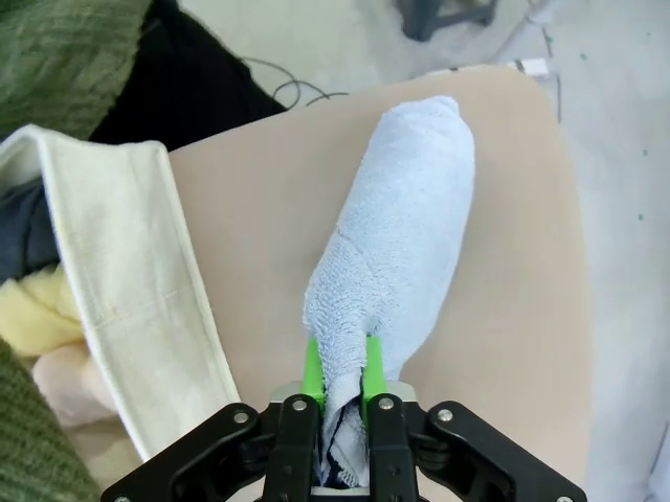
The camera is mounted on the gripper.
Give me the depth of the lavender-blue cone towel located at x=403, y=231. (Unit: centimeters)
16.4 cm
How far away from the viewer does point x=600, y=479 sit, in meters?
1.248 m
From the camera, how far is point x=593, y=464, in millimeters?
1240 mm
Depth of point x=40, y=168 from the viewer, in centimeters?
22.3 cm
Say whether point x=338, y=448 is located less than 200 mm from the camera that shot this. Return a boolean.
True
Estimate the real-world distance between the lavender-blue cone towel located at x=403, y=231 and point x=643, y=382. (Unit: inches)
66.9 in
